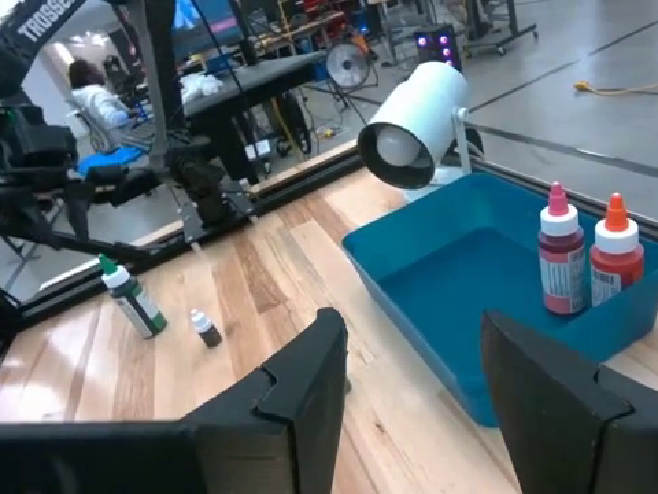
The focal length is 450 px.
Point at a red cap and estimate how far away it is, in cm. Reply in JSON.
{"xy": [614, 214], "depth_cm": 30.9}
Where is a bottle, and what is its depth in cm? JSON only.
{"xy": [559, 238], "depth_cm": 34.9}
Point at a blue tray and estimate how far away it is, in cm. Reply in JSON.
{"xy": [444, 254], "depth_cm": 52.5}
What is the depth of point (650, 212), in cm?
199.9
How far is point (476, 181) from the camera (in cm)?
52.6
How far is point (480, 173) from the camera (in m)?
0.52
